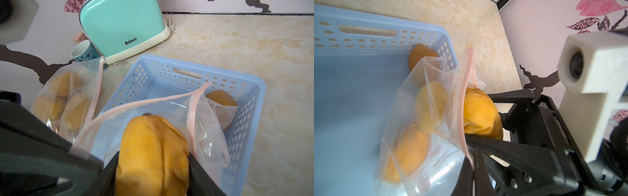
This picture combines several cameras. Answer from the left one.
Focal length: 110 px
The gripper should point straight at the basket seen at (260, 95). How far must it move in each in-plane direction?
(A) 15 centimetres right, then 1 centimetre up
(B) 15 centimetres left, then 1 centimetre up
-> A
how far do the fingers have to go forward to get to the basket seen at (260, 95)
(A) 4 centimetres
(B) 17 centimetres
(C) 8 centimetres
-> C
